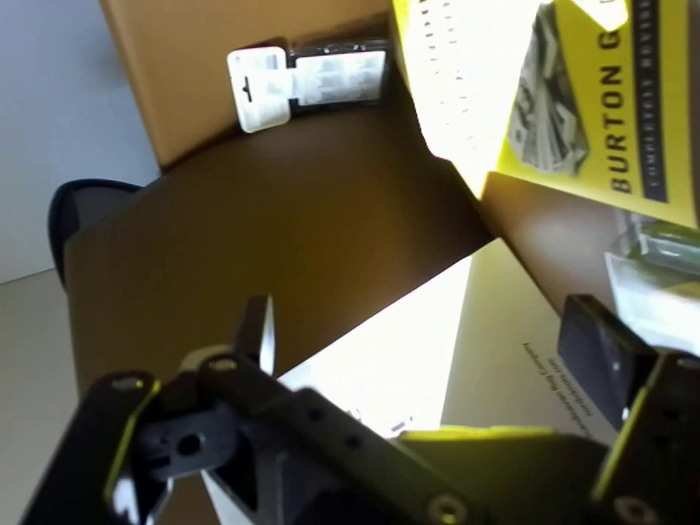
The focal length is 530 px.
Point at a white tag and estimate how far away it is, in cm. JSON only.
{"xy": [337, 77], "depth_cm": 58.3}
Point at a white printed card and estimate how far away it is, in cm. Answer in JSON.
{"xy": [506, 342], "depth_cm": 39.1}
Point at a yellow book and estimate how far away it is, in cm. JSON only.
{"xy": [594, 109], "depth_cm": 21.3}
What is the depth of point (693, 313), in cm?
22.5
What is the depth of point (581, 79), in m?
0.211
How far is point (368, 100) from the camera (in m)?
0.615
